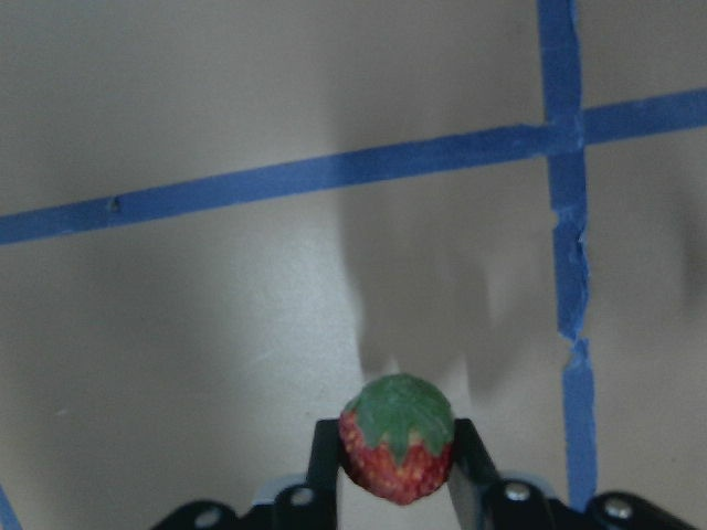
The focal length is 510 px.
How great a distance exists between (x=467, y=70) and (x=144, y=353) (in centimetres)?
14.1

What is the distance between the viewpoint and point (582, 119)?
0.137 m

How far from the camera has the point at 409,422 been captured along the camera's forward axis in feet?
0.413

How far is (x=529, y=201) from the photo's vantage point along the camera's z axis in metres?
0.145

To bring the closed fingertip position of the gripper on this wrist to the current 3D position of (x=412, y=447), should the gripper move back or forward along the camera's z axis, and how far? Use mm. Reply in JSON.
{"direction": "back", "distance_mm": 37}

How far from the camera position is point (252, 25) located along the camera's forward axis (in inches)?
5.57

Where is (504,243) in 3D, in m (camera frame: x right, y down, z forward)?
(0.044, -0.007, 0.150)

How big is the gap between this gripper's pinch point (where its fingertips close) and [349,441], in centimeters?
3.4

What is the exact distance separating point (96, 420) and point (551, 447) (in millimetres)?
166

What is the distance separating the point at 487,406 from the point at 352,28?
12.2 cm

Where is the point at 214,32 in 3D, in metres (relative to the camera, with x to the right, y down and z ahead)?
(-0.039, -0.066, 0.143)

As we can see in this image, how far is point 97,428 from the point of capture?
196mm

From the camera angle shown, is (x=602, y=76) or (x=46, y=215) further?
(x=46, y=215)

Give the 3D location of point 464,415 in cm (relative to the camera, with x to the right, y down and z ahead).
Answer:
(3.6, 4.9, 17.0)

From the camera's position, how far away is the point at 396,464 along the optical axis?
124mm

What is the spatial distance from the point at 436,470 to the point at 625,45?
11.7 centimetres

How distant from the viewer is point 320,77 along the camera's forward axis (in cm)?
14.3

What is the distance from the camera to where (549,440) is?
16.9 centimetres

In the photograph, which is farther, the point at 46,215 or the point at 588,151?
the point at 46,215

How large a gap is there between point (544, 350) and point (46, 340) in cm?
17.3

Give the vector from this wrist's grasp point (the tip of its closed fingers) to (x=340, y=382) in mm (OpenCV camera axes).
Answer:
(-17, -19, 13)

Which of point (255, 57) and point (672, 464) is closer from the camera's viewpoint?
point (255, 57)

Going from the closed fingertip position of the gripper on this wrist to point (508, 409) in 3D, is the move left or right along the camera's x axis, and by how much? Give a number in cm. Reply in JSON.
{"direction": "right", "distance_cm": 3.8}

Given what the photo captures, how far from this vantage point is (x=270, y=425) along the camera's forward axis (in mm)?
183

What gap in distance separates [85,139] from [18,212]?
3.8cm
